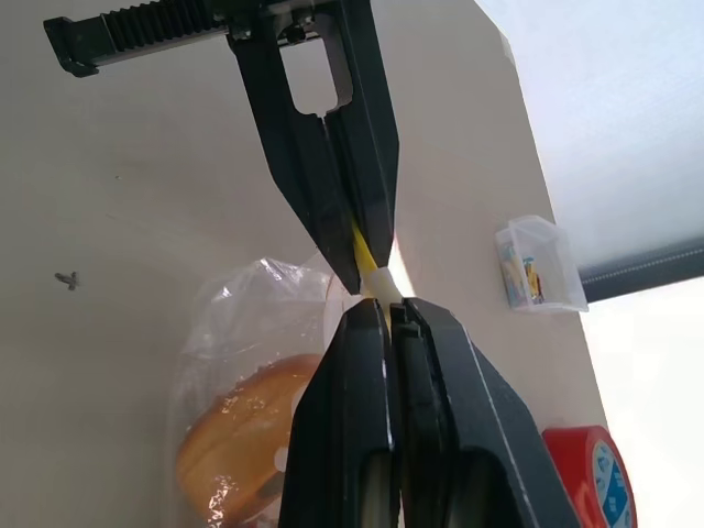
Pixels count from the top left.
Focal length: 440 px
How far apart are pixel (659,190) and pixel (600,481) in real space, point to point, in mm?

It's about 675 mm.

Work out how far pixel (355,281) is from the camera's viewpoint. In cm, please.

About 12.6 cm from the camera.

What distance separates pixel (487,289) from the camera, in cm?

Roughly 46.5 cm from the viewpoint.

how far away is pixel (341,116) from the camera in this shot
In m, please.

0.115 m from the camera.

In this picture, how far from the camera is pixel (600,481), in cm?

Looks like 40.3 cm.

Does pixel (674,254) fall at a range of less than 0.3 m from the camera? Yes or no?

No.

